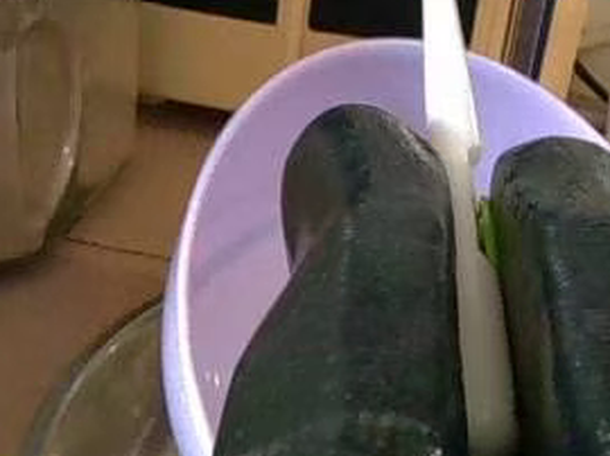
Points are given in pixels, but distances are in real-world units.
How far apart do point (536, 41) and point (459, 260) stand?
0.310 m

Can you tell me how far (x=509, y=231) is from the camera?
3.27 inches

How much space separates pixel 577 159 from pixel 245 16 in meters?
0.315

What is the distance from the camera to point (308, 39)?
387 millimetres

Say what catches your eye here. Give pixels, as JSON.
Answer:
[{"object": "thin white stick", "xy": [446, 41]}]

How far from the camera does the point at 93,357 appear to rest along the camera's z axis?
23.6 centimetres

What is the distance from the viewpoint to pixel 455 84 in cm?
13.1

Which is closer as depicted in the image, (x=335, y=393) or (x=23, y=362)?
(x=335, y=393)

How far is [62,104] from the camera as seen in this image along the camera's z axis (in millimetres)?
307

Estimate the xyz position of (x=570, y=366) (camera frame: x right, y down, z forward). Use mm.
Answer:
(18, 10, 63)

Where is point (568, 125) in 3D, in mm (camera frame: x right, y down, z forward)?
(72, -28, 242)

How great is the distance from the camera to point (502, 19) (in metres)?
0.372

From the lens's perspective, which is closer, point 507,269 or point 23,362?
point 507,269

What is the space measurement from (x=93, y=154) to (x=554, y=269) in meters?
0.281

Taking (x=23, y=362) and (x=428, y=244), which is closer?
(x=428, y=244)

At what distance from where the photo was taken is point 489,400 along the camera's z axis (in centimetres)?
7.3

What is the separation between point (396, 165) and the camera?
3.38 inches
